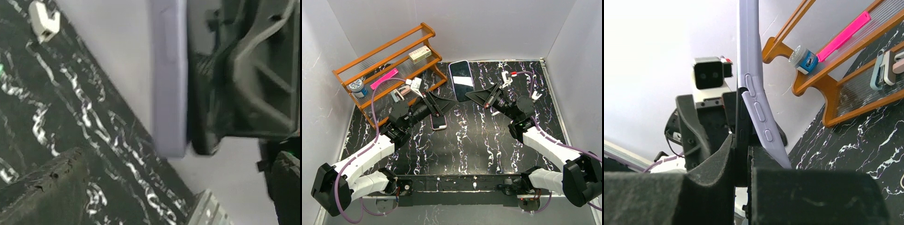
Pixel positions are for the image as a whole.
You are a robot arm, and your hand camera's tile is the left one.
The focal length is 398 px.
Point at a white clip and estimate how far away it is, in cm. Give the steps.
Location: (44, 20)
Edge pixels: (31, 23), (60, 15)
Size in the image = sqrt((60 - 31)**2 + (23 - 15)**2) = 30 px
True size ~ 4.8 cm
Distance from the camera = focal length * true size / size in the image = 398 * 4.8 / 30 = 63.7 cm
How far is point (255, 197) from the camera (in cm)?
80.6
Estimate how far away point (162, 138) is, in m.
0.148
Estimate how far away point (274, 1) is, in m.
0.240
